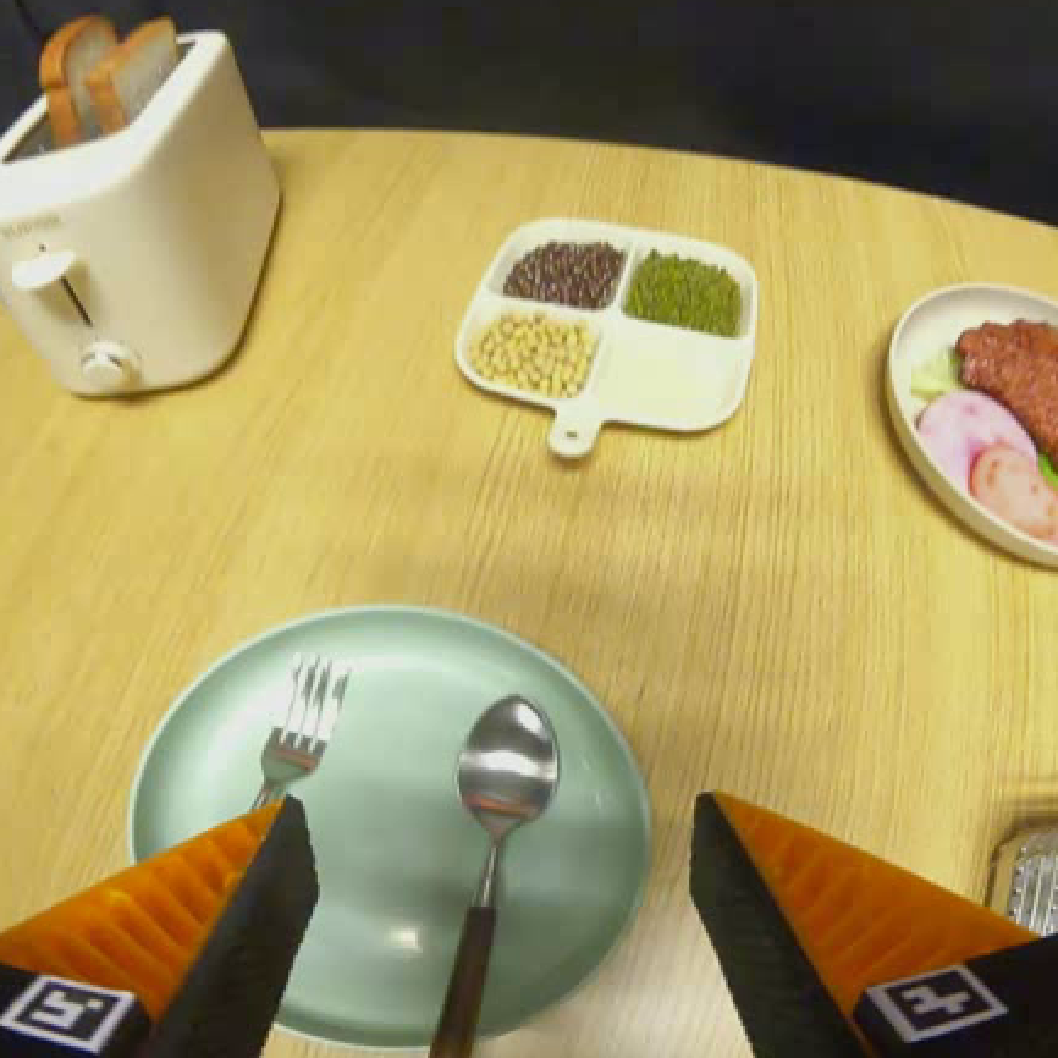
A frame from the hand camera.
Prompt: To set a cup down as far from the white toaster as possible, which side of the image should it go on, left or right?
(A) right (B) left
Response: (A)

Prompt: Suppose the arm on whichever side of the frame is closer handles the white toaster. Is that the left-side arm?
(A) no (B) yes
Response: (B)

